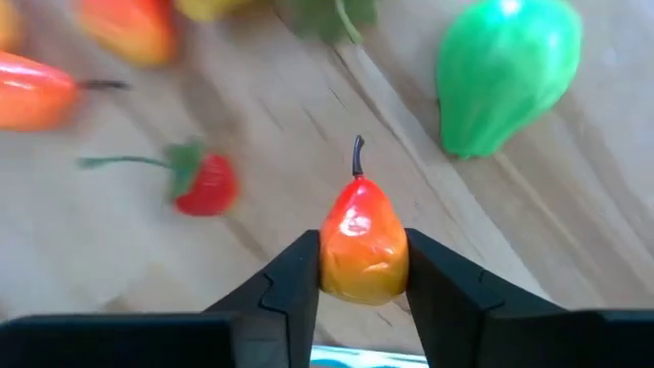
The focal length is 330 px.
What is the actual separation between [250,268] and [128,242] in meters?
0.061

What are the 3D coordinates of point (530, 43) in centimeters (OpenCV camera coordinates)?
(6.5, -4.6, 10.8)

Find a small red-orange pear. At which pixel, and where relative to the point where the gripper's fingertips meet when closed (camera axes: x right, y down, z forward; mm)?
(364, 243), offset (-2, -2, -19)

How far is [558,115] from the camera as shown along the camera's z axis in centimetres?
13.3

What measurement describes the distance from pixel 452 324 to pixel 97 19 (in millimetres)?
143

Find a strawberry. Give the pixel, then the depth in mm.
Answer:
(204, 184), 131 mm

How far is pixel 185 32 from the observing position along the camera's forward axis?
0.136m

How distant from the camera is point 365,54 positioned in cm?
13.3

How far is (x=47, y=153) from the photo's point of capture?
5.95 inches

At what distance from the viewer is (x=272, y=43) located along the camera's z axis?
13.5cm

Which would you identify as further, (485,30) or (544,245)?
(544,245)

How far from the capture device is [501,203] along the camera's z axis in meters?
0.142

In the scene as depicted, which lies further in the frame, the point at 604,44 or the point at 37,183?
the point at 37,183

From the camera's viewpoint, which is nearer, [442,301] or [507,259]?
[442,301]

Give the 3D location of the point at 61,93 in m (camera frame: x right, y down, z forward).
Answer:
(-0.108, -0.036, 0.129)

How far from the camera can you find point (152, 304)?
0.164 meters

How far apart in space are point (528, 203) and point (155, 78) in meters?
0.169

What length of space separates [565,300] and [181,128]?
190 millimetres

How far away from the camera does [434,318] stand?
7.7 centimetres
